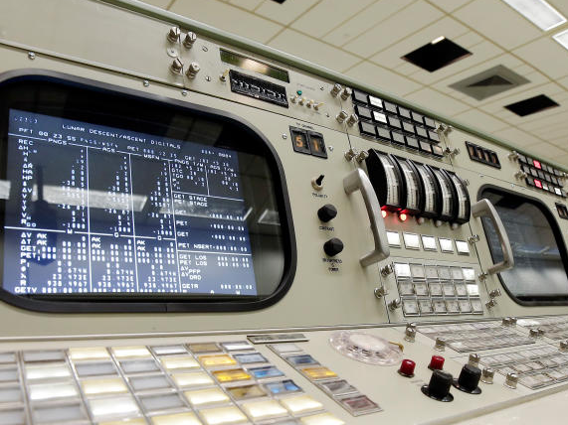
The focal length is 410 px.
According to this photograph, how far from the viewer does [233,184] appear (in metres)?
1.01

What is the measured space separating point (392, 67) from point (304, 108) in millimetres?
4424

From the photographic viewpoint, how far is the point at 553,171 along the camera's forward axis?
7.33ft

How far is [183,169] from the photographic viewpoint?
0.95 metres

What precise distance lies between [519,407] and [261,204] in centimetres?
67

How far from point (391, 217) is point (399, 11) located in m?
3.56

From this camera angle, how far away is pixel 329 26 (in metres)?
4.37

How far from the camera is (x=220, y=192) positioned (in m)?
0.98

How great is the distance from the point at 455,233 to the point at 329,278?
63cm

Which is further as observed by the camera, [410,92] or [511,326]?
[410,92]

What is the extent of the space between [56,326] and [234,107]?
65 cm

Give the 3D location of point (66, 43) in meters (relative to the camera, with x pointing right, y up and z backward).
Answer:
(-0.44, 0.34, -0.82)

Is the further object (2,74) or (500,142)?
(500,142)

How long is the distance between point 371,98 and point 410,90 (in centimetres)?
487

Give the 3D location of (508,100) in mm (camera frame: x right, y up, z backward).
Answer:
(3088, 1514, -6109)

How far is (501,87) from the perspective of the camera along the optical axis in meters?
5.74

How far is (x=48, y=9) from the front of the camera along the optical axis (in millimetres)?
824

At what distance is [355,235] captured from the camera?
43.1 inches

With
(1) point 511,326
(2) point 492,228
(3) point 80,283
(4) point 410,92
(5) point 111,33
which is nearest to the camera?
(3) point 80,283

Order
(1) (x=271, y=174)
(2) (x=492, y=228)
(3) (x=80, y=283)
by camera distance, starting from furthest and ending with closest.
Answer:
(2) (x=492, y=228) → (1) (x=271, y=174) → (3) (x=80, y=283)

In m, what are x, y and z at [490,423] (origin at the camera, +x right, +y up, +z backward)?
(0.32, -0.33, -0.63)

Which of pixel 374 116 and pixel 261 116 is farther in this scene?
pixel 374 116

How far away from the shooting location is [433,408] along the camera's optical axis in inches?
24.6
